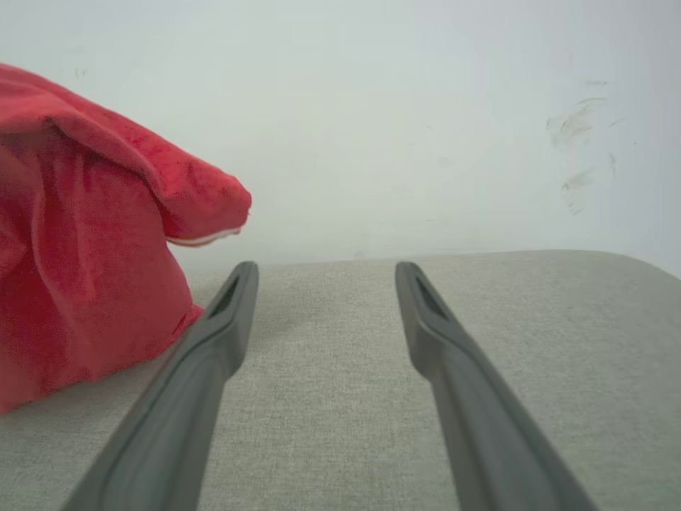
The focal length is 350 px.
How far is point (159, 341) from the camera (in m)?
0.263
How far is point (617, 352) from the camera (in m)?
0.252
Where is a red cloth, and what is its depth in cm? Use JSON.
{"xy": [54, 192], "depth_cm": 18.6}
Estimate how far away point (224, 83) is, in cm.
51.2
